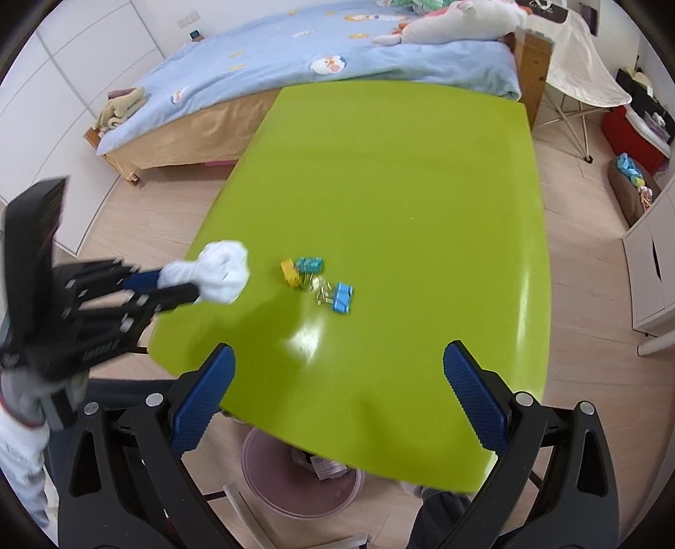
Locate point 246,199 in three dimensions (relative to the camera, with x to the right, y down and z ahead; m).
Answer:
(-0.126, -0.103, 0.333)

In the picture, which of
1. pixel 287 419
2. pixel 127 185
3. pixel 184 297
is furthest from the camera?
pixel 127 185

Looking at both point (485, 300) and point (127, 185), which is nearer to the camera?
point (485, 300)

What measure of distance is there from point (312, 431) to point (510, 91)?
603 mm

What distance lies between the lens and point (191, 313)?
27.7 centimetres

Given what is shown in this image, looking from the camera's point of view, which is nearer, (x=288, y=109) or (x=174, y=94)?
(x=288, y=109)

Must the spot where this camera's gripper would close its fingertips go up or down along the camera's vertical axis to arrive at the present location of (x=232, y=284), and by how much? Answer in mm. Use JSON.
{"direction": "up", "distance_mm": 29}

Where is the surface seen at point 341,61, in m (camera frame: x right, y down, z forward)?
(0.009, -0.468, 0.431)

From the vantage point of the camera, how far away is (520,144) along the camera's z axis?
285mm

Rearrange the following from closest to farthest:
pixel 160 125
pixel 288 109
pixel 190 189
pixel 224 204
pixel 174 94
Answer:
pixel 224 204 < pixel 288 109 < pixel 174 94 < pixel 160 125 < pixel 190 189

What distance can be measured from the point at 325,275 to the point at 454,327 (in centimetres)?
13.5

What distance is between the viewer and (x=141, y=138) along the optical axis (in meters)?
0.748

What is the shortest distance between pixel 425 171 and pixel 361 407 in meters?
0.271

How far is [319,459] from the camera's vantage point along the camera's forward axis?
1.481ft

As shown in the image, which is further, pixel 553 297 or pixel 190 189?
pixel 190 189

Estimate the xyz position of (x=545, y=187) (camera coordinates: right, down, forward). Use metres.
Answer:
(0.731, -0.304, 0.659)

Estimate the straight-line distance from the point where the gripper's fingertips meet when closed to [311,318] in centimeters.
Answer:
11.9

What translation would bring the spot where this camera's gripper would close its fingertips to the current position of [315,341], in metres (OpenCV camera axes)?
(-0.021, 0.026, 0.106)

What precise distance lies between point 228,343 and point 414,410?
0.641 ft

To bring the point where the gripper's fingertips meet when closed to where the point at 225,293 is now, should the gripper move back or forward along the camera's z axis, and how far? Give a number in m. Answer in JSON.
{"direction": "forward", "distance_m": 0.056}

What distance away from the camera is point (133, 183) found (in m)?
1.220

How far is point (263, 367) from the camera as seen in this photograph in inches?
9.19

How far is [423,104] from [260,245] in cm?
34.5

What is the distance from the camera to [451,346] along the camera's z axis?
0.103 meters

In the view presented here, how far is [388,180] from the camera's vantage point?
0.295 meters

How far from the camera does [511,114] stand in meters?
0.310

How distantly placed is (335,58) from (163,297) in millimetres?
589
